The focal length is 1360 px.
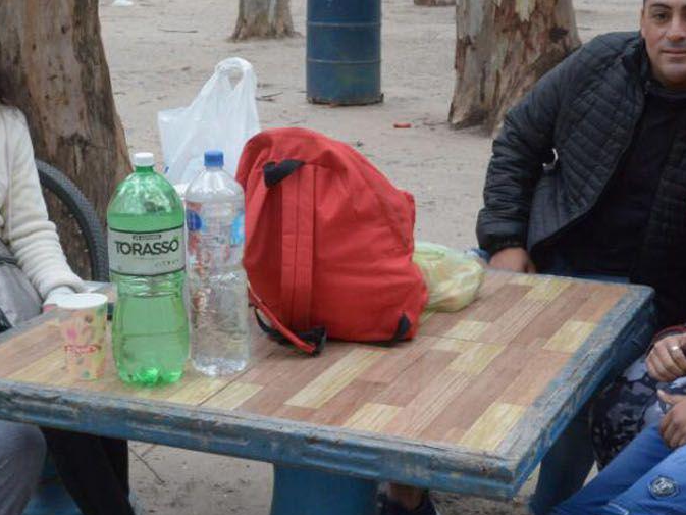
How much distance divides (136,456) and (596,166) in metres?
1.92

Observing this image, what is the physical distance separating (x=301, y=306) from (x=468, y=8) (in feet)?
22.9

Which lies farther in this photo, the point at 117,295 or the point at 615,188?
the point at 615,188

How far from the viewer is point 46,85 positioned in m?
4.44

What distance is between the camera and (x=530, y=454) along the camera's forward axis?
2198 mm

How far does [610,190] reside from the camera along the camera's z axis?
136 inches

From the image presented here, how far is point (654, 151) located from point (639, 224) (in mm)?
196

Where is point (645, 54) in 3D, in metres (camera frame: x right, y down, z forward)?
(0.76, -0.51, 3.39)

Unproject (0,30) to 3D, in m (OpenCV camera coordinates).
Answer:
(-1.08, -0.72, 4.35)

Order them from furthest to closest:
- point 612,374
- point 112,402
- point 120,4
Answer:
1. point 120,4
2. point 612,374
3. point 112,402

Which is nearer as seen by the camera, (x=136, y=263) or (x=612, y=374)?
(x=136, y=263)

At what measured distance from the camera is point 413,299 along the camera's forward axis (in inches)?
110

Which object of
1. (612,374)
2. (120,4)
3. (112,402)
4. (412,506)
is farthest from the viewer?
(120,4)

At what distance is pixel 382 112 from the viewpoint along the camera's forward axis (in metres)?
11.2

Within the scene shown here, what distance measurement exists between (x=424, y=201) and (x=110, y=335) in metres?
5.01

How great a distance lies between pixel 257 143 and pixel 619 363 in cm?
99

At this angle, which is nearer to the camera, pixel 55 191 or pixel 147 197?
pixel 147 197

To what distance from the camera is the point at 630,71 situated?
11.2 ft

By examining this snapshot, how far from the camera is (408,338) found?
2791 mm

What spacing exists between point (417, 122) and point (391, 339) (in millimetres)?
7870

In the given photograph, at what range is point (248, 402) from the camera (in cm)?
243

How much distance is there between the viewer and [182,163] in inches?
165

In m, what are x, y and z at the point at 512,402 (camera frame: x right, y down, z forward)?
(0.30, 0.26, 2.42)
